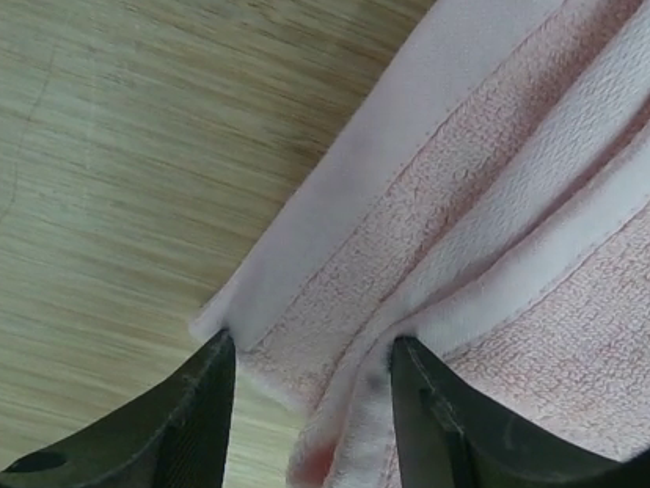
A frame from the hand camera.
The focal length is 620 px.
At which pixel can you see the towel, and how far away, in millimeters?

(613,176), 136 millimetres

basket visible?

No.

